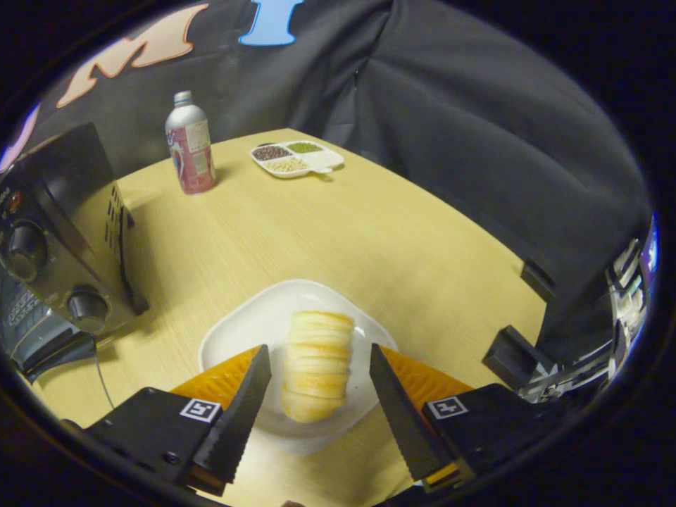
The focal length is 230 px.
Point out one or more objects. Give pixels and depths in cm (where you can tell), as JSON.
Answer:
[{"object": "bread roll", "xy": [317, 365], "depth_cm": 13.4}, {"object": "white plate", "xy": [252, 325], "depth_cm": 17.1}, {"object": "toaster oven", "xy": [55, 232]}, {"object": "white divided dish", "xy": [296, 158], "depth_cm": 38.5}, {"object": "light wooden table", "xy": [319, 232], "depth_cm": 26.9}]

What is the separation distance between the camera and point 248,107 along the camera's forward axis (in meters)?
0.46

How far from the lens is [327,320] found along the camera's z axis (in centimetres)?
15.9

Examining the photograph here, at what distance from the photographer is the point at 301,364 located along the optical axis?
0.13 m

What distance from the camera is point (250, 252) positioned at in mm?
233

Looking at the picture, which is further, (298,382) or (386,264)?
(386,264)

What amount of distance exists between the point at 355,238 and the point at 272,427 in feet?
0.78

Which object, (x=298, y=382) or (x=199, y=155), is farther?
(x=199, y=155)

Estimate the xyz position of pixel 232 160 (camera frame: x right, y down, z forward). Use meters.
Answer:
(-0.209, -0.217, 0.395)

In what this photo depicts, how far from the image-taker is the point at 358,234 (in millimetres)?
277

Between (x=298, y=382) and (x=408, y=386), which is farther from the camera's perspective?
(x=298, y=382)

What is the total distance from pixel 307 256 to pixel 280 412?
0.17m

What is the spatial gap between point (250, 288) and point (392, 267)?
15.1cm

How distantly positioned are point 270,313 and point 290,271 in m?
0.06

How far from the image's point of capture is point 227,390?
7.8 centimetres

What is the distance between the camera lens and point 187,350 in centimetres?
14.6

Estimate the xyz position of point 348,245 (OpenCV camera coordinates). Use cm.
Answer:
(1.2, -1.1, 26.1)

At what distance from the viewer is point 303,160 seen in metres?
0.38
